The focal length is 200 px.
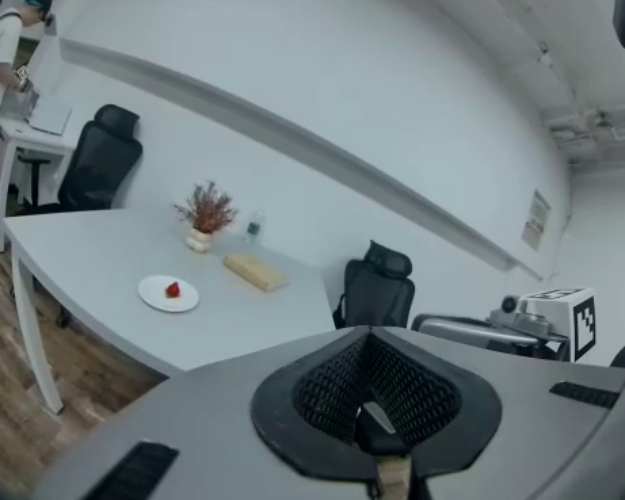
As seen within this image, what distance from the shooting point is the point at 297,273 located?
1.107 meters

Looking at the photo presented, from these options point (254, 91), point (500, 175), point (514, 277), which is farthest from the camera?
point (514, 277)

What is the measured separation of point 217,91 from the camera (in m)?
1.011

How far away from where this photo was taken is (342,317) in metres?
1.074

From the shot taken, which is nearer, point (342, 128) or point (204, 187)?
point (342, 128)

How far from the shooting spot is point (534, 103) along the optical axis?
0.961 m

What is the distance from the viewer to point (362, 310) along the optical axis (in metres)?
1.074

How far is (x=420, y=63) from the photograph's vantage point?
933 mm

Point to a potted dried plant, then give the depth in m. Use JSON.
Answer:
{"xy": [204, 214], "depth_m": 0.770}

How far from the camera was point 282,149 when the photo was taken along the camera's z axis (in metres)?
1.192

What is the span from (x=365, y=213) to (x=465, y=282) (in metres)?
1.117

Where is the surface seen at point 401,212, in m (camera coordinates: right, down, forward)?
(0.615, -0.261, 1.307)

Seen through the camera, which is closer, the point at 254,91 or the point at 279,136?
the point at 254,91

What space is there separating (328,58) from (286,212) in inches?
38.87

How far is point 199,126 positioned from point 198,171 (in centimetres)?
28.6

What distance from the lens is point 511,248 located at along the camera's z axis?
127.6cm

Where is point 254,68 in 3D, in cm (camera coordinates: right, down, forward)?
(-39.6, -101.8, 93.8)

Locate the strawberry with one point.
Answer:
(172, 290)

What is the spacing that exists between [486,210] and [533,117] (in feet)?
4.331
